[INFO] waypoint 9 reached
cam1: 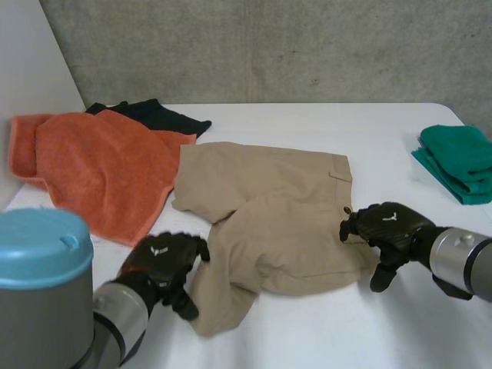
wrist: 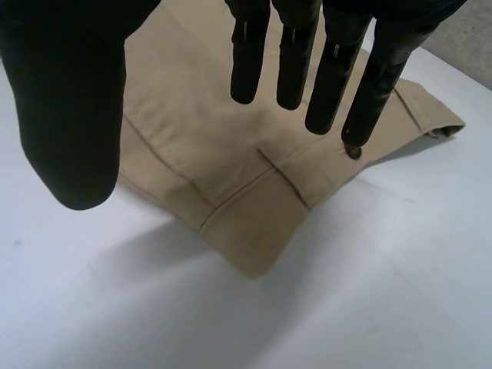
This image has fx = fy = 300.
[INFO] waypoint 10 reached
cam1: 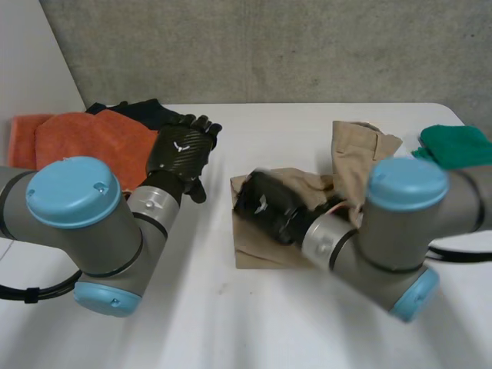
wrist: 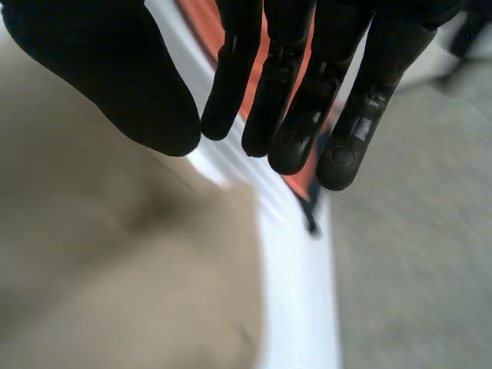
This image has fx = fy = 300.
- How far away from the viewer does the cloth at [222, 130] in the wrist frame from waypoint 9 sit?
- about 22.8 centimetres
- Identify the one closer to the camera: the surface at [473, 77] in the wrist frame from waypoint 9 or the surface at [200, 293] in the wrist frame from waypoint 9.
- the surface at [200, 293] in the wrist frame from waypoint 9
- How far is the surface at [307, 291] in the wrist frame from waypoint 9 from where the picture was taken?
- about 16.7 centimetres
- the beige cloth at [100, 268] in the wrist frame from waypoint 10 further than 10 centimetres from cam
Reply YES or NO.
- YES
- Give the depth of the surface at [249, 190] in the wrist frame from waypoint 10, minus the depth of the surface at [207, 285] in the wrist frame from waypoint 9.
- 22.3 centimetres
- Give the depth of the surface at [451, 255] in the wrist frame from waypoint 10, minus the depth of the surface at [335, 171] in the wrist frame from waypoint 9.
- 31.1 centimetres
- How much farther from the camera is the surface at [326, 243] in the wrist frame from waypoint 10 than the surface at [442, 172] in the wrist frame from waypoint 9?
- 36.1 centimetres
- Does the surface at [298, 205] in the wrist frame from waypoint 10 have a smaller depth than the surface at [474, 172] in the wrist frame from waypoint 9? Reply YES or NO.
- NO
